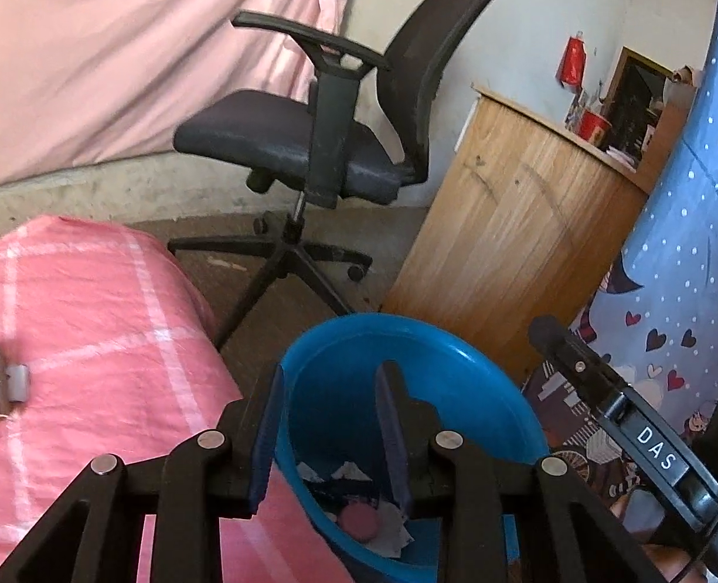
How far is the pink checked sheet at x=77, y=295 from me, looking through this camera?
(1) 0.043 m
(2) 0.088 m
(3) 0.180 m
3
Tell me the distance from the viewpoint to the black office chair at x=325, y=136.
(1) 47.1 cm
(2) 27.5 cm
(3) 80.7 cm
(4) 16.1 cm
1
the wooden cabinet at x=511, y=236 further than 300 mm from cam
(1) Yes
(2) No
1
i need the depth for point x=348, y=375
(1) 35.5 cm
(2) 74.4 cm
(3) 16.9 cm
1
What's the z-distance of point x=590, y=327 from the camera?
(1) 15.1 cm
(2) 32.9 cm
2
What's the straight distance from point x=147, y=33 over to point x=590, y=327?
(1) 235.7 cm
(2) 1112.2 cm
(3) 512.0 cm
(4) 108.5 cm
4
